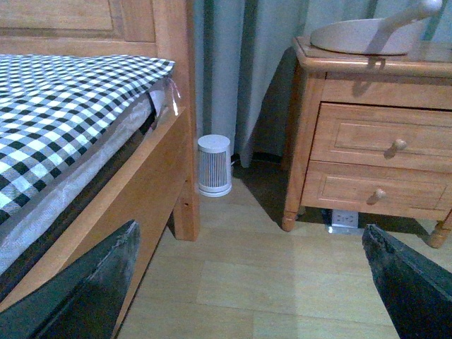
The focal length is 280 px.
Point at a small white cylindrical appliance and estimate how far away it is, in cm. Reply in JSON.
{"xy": [214, 164], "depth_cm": 93.5}
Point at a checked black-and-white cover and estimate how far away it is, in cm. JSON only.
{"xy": [63, 106], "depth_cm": 29.1}
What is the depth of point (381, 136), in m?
0.645
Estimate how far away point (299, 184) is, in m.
0.754
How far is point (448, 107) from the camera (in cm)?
59.0
